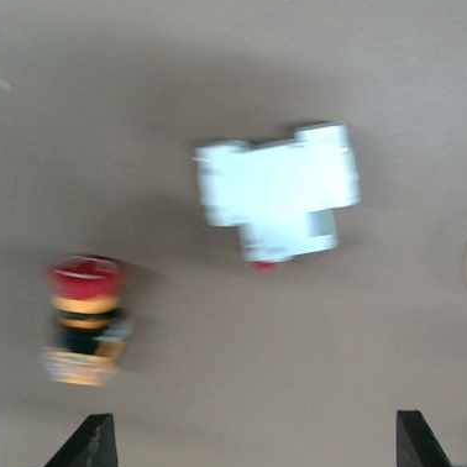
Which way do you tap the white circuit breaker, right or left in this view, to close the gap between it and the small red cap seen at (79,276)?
left
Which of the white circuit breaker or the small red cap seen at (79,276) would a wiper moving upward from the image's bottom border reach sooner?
the small red cap
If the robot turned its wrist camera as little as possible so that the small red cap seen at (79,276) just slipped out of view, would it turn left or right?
right
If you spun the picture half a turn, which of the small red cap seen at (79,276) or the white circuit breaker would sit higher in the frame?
the small red cap
